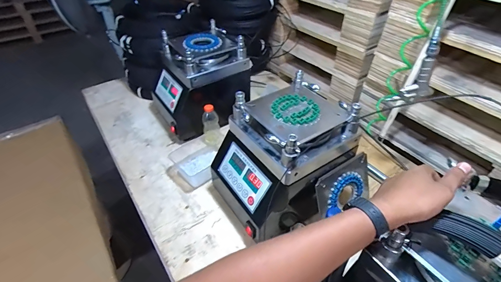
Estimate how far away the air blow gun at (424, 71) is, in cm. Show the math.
Edge pixels: (441, 26), (389, 101)
True size ≈ 19.9 cm
Size in pixels = sqrt((441 - 389)^2 + (101 - 26)^2) = 91 px
Focal length ≈ 280 px
Distance = focal length * true size / size in pixels = 280 * 19.9 / 91 = 61.2 cm
